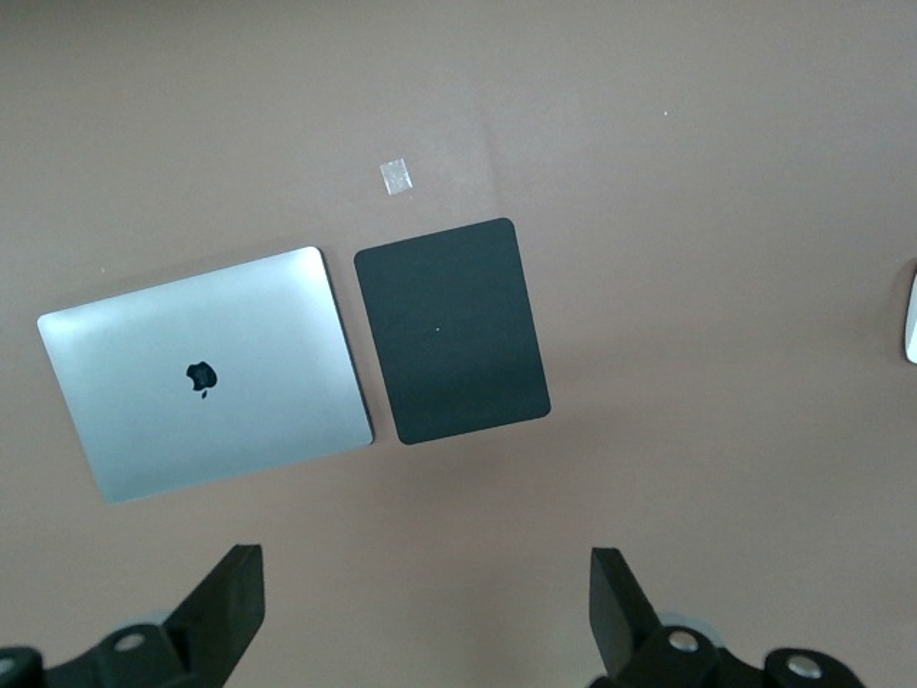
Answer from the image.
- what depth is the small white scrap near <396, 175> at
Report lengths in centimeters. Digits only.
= 54
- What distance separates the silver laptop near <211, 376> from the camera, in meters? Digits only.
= 0.57
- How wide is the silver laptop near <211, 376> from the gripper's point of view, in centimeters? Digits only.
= 21
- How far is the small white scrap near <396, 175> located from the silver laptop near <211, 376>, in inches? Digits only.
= 11
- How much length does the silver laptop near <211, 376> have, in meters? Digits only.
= 0.30
